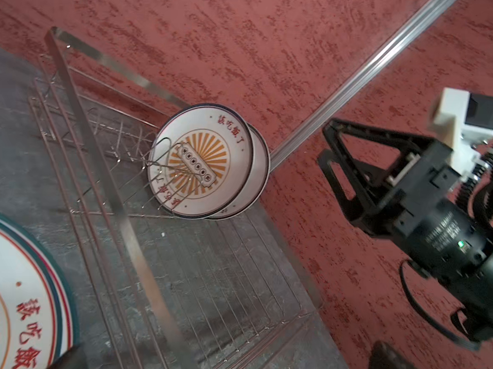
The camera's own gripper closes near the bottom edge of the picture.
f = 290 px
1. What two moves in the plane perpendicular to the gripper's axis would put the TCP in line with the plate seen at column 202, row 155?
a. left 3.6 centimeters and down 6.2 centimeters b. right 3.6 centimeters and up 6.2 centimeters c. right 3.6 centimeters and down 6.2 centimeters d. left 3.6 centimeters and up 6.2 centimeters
a.
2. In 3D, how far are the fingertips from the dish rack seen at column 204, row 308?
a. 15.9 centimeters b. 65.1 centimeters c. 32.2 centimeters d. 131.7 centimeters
c.
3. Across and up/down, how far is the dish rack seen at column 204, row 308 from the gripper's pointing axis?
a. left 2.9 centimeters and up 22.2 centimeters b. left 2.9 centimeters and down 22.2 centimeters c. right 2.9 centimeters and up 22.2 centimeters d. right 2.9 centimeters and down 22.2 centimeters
b.
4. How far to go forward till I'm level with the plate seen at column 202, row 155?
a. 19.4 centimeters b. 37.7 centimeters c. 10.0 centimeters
b.
